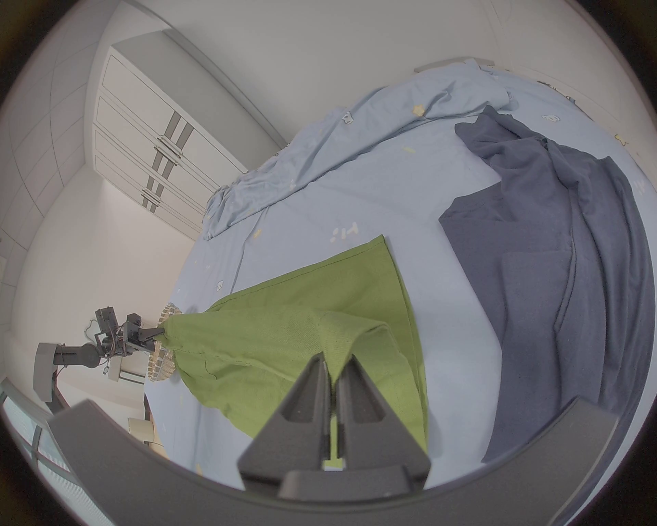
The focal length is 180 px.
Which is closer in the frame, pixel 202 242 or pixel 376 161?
pixel 376 161

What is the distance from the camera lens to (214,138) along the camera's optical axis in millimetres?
846

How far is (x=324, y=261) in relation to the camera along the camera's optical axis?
0.919 feet

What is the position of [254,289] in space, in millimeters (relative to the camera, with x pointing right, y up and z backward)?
(-153, -55, -351)

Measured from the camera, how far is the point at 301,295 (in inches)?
10.50

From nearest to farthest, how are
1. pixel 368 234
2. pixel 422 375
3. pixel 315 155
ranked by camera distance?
1. pixel 422 375
2. pixel 368 234
3. pixel 315 155

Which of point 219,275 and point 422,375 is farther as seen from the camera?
point 219,275

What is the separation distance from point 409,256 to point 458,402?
165mm

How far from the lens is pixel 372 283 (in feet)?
0.68

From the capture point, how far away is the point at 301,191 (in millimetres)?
465

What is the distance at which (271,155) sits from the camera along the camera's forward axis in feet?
4.15

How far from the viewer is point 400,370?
143mm

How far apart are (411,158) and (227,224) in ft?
2.33

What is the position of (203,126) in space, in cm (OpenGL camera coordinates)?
(-76.5, 84.1, -77.2)

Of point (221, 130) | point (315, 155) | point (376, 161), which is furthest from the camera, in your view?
point (221, 130)

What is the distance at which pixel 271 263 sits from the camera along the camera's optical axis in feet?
1.20

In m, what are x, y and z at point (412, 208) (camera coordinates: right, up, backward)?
(0.124, 0.080, -0.237)

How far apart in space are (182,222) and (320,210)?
2.12 m

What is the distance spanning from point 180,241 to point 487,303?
2.88 m

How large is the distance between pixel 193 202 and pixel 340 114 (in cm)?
158.7

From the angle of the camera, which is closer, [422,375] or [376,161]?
[422,375]

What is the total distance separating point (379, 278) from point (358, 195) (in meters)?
0.18

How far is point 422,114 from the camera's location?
0.31 m
